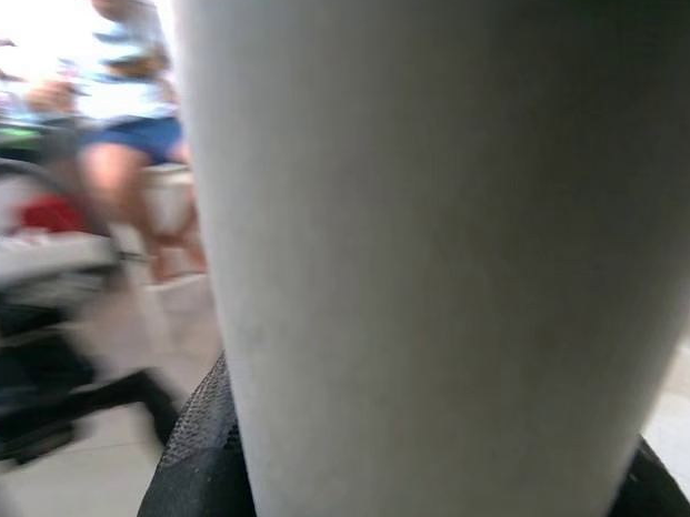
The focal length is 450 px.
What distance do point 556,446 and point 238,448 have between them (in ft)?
0.141

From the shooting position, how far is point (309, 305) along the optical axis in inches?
2.05

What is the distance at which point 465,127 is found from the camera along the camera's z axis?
0.137 feet

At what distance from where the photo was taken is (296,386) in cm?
5.7

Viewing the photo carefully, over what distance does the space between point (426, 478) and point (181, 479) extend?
0.107 ft

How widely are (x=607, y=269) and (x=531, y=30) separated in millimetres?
25

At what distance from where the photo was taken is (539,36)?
39 mm

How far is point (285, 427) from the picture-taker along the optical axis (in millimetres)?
61

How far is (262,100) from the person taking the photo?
4.5 centimetres

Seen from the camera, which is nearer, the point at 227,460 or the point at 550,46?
the point at 550,46

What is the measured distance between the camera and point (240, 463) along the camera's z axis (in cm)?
6.5

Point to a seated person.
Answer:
(123,93)

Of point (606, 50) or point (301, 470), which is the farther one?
point (301, 470)

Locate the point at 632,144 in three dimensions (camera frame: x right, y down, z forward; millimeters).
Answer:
(27, -11, 42)

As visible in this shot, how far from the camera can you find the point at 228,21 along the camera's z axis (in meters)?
0.044

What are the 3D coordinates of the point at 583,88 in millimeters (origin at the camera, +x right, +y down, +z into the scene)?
(21, -15, 40)
